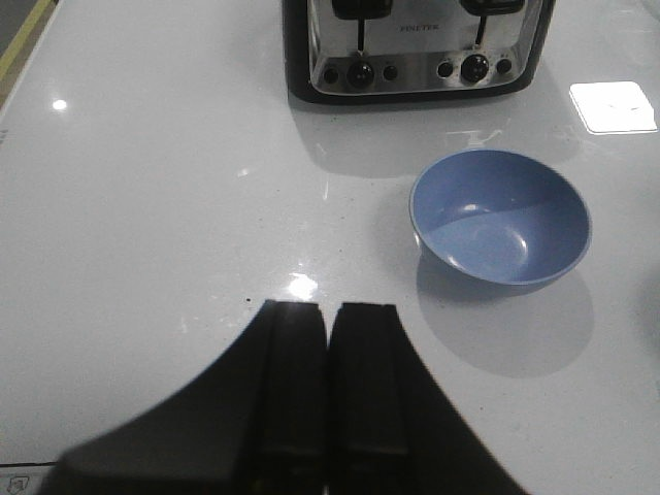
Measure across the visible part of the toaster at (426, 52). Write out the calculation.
True size ≈ 25.5 cm
Edge pixels: (285, 52), (540, 52)
Size in pixels = 540 − 285 = 255 px
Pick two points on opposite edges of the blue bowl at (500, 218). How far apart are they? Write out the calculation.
True size ≈ 13.3 cm
Edge pixels: (410, 194), (588, 239)
Size in pixels = √((588 − 410)² + (239 − 194)²) = 184 px
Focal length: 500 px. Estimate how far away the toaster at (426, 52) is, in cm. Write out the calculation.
Distance = focal length × true size / size in pixels = 500 × 25.5 / 255 = 50.0 cm
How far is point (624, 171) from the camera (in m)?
0.485
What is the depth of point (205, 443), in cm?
6.6
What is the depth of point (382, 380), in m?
0.087
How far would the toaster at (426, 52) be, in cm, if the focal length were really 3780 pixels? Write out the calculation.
Distance = focal length × true size / size in pixels = 3780 × 25.5 / 255 = 378.0 cm
